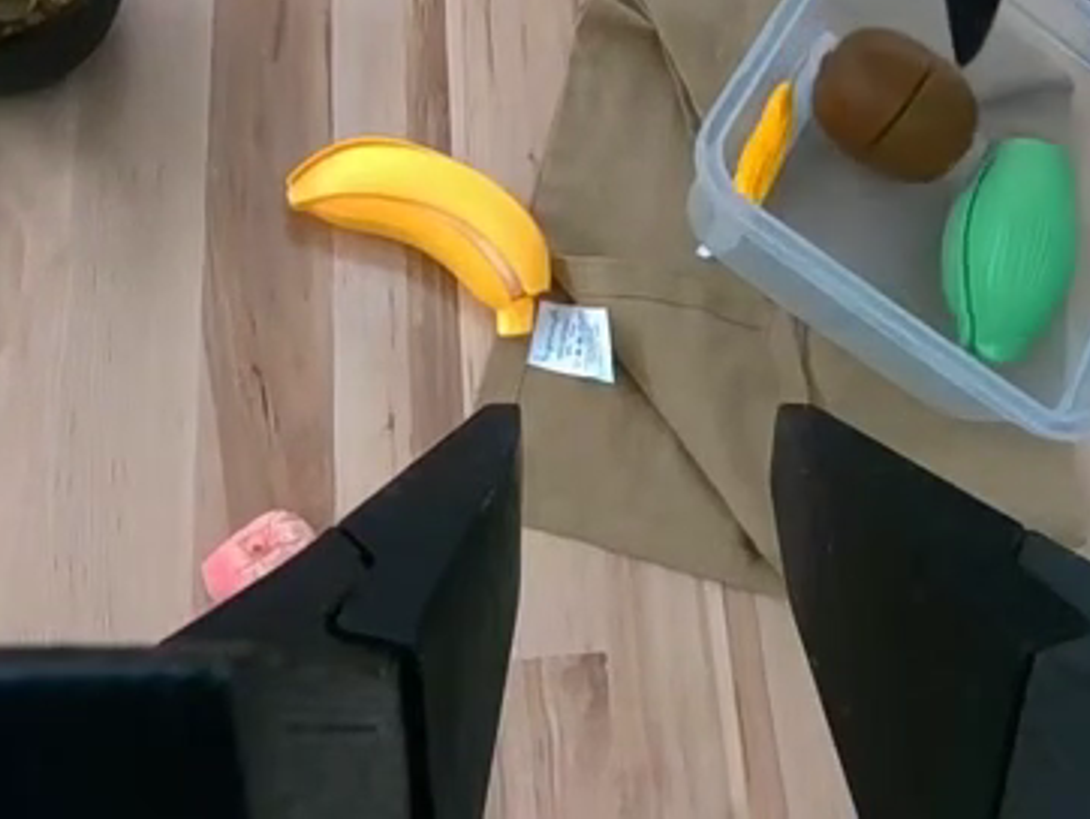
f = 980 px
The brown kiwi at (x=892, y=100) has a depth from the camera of 385 mm.
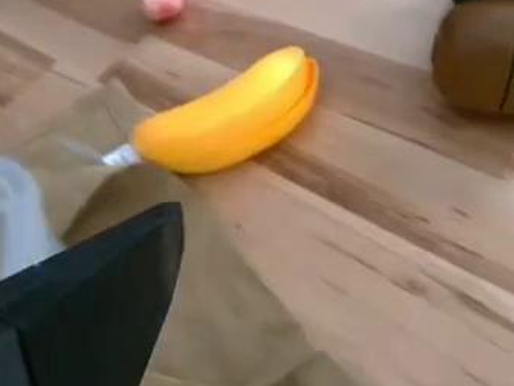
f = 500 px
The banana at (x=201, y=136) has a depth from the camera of 221 mm.
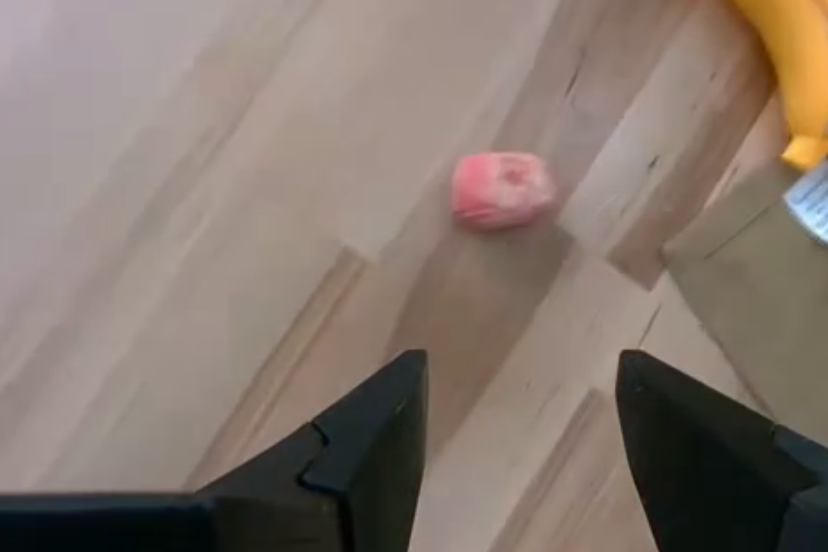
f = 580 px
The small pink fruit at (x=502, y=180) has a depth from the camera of 181 mm.
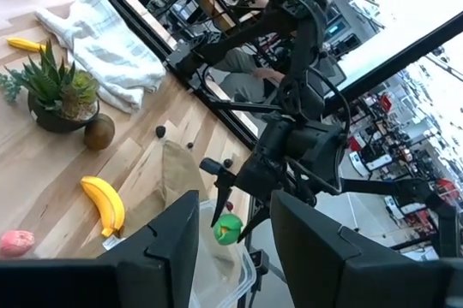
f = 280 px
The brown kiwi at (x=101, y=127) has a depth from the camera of 463 mm.
